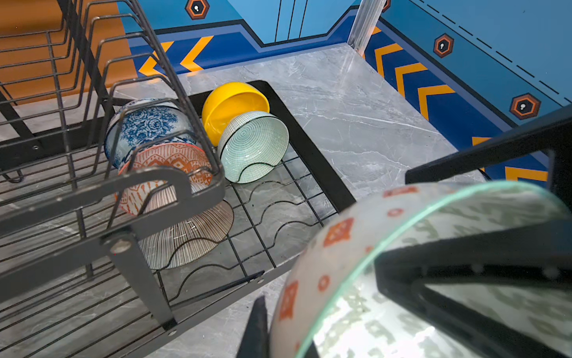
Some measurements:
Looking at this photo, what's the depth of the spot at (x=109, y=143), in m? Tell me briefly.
The estimated depth of the spot at (x=109, y=143) from the camera is 0.33 metres.
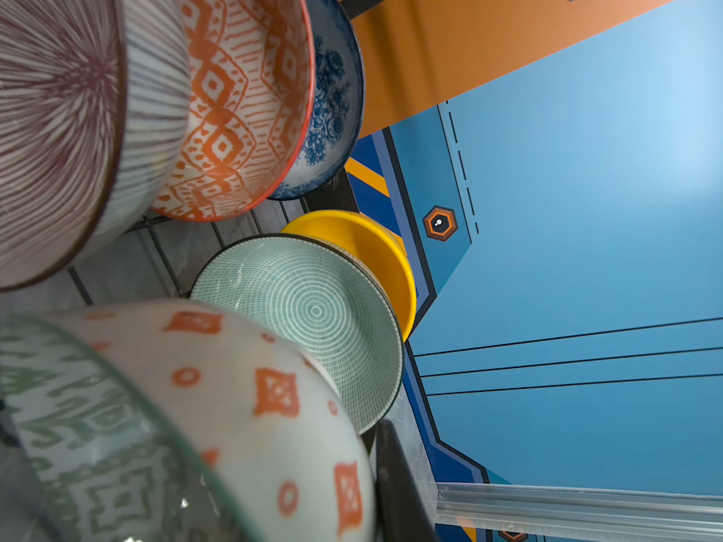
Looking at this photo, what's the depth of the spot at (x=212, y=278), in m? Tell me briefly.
The estimated depth of the spot at (x=212, y=278) from the camera is 0.16 metres.
